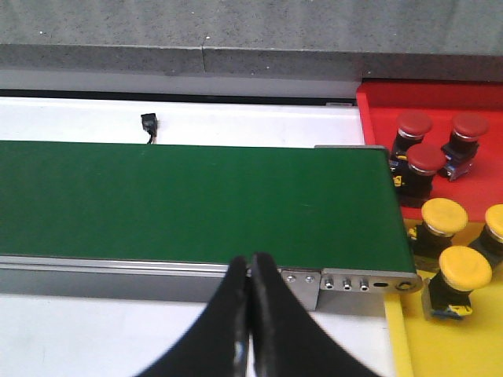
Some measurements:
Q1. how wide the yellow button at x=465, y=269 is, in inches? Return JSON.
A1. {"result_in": 1.4}

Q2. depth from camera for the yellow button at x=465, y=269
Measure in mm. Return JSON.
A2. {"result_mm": 305}

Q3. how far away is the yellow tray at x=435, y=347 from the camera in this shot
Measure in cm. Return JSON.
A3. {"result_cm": 33.7}

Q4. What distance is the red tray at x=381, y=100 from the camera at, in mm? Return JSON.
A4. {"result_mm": 563}

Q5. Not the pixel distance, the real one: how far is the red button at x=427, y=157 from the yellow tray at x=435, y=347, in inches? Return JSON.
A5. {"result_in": 6.9}

